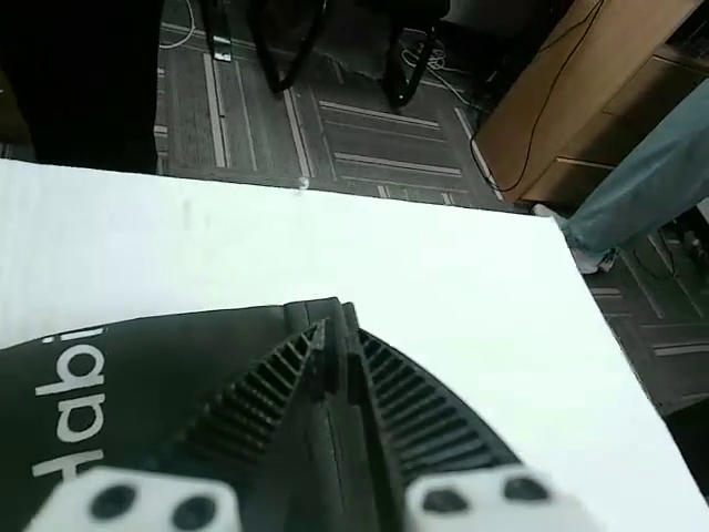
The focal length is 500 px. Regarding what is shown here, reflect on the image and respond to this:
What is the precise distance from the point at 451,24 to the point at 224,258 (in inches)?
78.38

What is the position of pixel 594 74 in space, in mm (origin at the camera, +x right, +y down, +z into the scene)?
(613, -512, 1340)

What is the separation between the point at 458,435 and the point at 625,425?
303 millimetres

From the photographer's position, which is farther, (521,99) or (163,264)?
(521,99)

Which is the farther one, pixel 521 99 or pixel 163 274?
pixel 521 99

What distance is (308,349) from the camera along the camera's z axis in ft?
0.391

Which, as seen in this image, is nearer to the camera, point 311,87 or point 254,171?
point 254,171

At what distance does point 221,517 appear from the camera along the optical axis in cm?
7.0

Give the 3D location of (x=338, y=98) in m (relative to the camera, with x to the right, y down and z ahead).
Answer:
(-0.086, -0.553, 1.642)

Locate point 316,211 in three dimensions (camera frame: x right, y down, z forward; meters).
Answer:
(-0.033, -0.038, 0.342)

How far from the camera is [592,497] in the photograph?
292 millimetres

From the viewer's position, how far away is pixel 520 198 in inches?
63.06

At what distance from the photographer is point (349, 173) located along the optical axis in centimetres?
144.9

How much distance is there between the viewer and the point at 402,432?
92 millimetres

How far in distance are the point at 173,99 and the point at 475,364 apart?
1287mm

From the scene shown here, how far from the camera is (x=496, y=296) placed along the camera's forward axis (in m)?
0.365

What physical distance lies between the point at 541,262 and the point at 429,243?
0.105 metres

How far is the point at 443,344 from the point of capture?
318 mm

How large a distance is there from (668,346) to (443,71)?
1308mm

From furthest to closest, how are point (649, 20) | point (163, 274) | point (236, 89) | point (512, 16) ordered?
point (512, 16)
point (236, 89)
point (649, 20)
point (163, 274)

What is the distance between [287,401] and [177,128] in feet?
4.371

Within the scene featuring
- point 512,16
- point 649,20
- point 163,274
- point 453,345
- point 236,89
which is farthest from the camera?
point 512,16

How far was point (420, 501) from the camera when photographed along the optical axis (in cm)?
7.3
